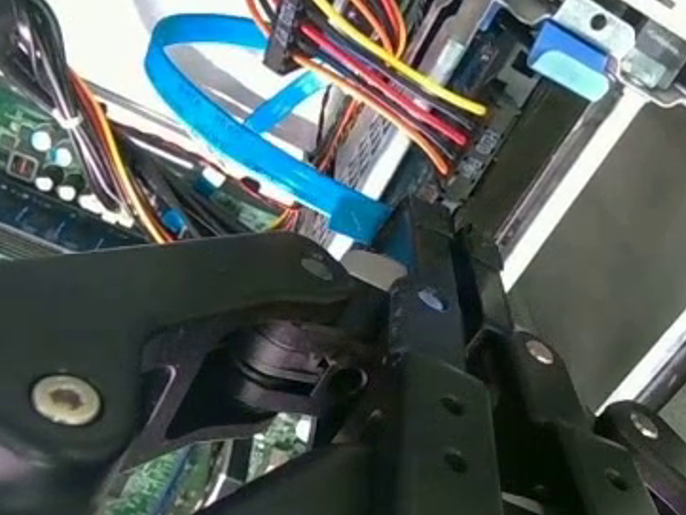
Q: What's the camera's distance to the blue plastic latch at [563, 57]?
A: 150 mm
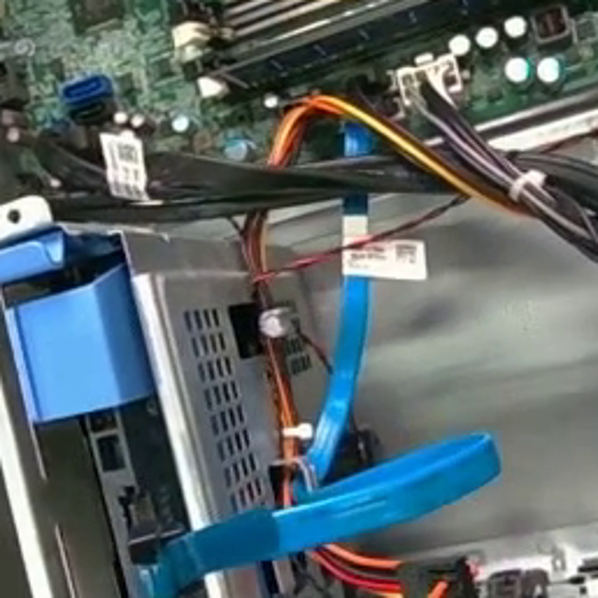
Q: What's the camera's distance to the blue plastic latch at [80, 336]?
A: 198 mm
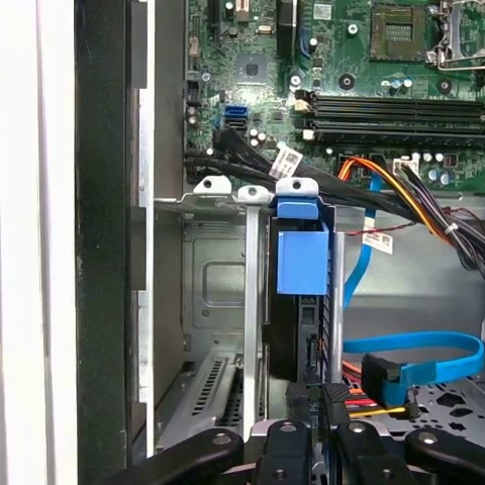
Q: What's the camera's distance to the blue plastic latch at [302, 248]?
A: 166 mm
